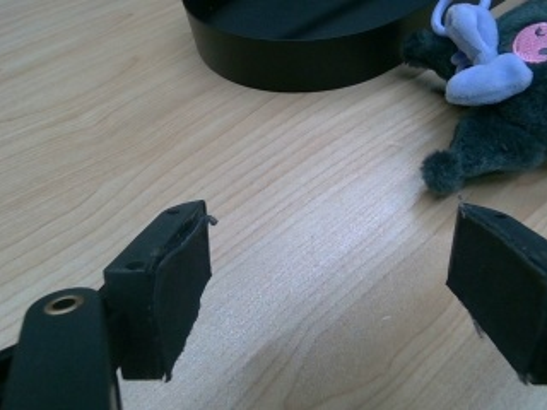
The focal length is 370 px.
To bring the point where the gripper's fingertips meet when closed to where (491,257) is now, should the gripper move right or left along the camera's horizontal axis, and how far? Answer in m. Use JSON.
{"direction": "right", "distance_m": 0.031}

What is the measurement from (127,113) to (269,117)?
0.081m

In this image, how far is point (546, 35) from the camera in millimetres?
136

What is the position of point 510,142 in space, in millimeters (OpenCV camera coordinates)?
(89, -24, 134)

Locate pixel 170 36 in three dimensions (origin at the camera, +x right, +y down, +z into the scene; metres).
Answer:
(-0.070, -0.116, 0.258)

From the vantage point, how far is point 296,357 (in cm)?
12.3

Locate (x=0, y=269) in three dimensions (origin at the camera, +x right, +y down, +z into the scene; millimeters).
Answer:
(-113, 27, 159)

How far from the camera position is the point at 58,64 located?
25.2 centimetres

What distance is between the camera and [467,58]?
15.7 centimetres

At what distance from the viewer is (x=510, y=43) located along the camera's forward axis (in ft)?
0.467

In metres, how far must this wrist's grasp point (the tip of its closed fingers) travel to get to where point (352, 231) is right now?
0.039

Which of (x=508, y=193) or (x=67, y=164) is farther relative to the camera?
(x=67, y=164)

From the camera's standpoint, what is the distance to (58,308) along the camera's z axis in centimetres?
6.8

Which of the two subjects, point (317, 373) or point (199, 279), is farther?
point (317, 373)

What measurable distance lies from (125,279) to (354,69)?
17.1cm

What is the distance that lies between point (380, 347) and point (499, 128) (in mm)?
93

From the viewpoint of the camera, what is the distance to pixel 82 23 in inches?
11.15

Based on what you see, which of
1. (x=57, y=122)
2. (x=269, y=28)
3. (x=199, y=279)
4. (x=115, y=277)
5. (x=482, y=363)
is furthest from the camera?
(x=269, y=28)

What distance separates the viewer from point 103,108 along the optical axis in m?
0.218

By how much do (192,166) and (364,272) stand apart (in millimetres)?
96

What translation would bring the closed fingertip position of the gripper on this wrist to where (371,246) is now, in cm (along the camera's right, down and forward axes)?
(2.3, 0.9, 3.1)

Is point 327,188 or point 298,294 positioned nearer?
point 298,294

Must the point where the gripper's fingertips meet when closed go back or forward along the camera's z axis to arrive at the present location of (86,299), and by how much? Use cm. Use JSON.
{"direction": "back", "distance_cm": 4.6}

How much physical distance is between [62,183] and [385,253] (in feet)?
0.507

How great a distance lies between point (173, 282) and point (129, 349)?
0.014 m

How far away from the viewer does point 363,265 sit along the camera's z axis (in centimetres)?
13.9

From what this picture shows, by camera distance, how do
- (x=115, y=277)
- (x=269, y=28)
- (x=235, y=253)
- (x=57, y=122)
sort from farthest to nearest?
(x=269, y=28), (x=57, y=122), (x=235, y=253), (x=115, y=277)
